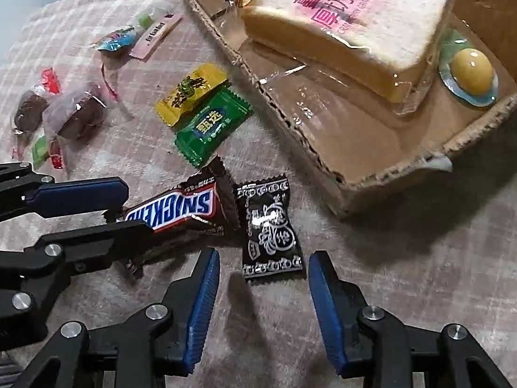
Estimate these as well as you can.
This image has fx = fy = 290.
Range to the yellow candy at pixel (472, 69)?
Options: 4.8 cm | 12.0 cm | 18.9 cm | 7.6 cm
12.0 cm
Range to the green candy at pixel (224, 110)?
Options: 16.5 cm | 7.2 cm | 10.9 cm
16.5 cm
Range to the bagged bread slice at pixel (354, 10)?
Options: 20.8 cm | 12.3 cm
12.3 cm
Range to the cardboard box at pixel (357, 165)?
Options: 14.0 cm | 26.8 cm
14.0 cm
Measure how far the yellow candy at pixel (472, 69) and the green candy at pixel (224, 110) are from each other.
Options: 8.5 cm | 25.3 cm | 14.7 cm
14.7 cm
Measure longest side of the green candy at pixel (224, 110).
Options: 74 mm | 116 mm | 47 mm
47 mm
